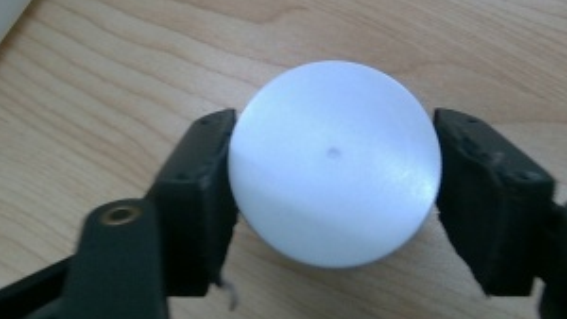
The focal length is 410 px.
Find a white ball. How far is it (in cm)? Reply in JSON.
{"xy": [333, 157], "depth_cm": 6.8}
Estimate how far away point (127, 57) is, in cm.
14.8
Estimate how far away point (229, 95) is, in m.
0.14
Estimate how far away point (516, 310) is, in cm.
11.5
